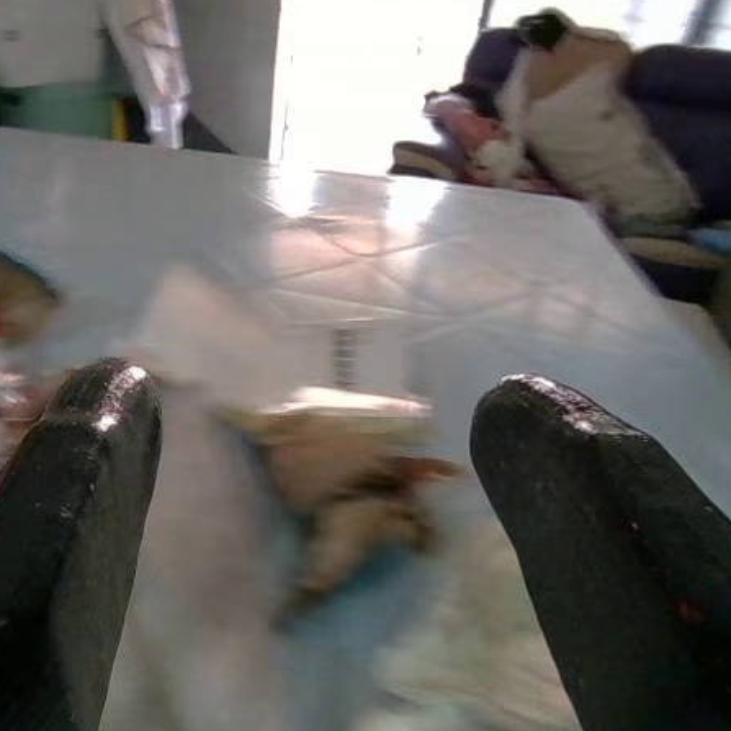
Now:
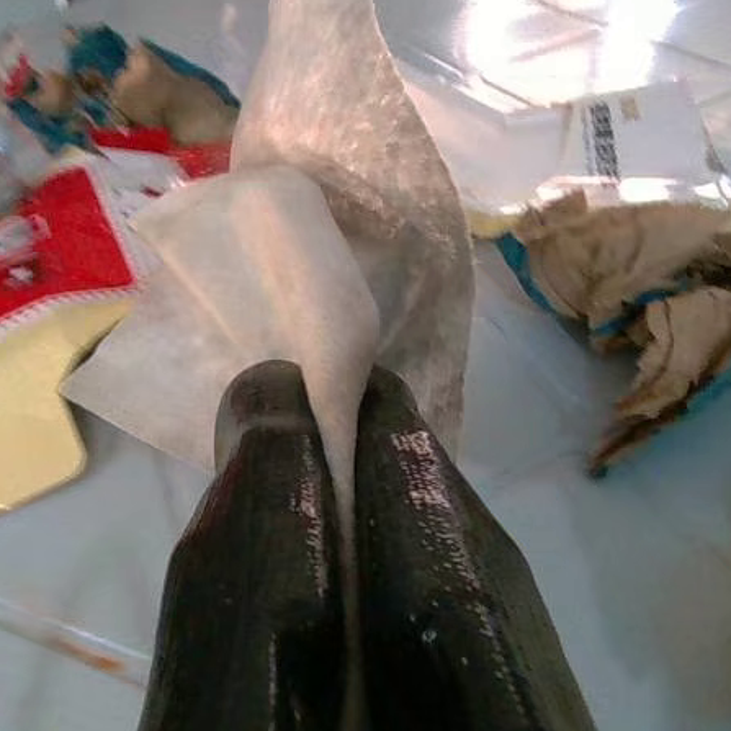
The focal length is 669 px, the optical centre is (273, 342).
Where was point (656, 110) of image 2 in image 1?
[383, 339]
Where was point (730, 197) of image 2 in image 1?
[419, 416]
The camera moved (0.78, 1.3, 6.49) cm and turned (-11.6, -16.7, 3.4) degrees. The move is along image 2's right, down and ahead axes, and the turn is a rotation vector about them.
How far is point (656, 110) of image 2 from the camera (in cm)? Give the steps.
Match in image 1: (383, 339)
Lens distortion: small
Without the rotation = (383, 339) rotated by (11.6, 16.7, -3.4) degrees = (601, 180)
Parallax in y = 180 - 110 = 70 px
Pixels from centre = 180 - 342 = -162 px
Depth = (focal length * move down - pixels from centre * move ahead) / parallax = (669 * 1.3 - (-162) * 6.49) / 70 = (869.7 - (-1051.38)) / 70 = 1921.08 / 70 = 27.4 cm
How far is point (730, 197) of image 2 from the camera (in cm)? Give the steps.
Match in image 1: (419, 416)
Lens distortion: small
Without the rotation = (419, 416) rotated by (11.6, 16.7, -3.4) degrees = (645, 264)
Parallax in x = 645 - 730 = -85 px
Pixels from centre = 645 - 273 = 372 px
Depth = (focal length * move right - pixels from centre * move ahead) / parallax = (669 * 0.78 - 372 * 6.49) / (-85) = (521.82 - 2414.28) / (-85) = -1892.46 / (-85) = 22.3 cm
